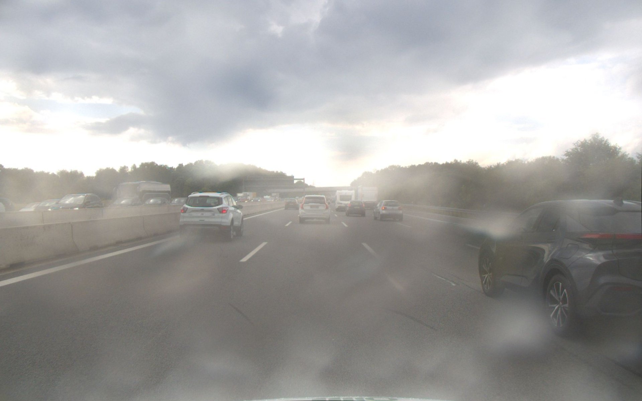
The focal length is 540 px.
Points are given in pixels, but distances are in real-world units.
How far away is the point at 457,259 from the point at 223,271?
6219 millimetres

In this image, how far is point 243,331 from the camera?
620cm

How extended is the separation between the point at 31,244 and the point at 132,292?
5226mm

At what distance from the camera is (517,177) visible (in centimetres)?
7515

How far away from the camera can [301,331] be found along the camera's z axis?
20.5ft

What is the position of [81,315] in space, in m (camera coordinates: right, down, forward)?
(-3.19, 1.47, 7.04)

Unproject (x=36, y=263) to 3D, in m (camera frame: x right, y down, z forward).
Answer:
(-6.78, 1.47, 12.61)

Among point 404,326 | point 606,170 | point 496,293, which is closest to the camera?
point 404,326

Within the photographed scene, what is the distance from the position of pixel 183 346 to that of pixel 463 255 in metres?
11.1

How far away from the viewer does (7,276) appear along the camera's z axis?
1014 cm

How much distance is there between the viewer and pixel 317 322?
674 centimetres

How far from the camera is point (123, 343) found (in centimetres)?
577

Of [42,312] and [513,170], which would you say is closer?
[42,312]

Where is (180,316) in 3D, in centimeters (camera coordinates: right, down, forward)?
(-190, 149, 706)

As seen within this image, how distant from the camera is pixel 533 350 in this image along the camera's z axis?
5630 millimetres

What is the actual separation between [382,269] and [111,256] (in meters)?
7.21

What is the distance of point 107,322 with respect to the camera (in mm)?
6627

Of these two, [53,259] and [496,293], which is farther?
[53,259]

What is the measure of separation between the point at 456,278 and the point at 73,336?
7.04m

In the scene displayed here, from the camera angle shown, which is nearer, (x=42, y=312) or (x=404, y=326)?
(x=404, y=326)

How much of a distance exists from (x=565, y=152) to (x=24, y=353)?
223 feet

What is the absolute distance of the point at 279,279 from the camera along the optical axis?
1033 centimetres

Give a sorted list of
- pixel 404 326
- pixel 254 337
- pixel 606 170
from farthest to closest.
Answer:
pixel 606 170 → pixel 404 326 → pixel 254 337
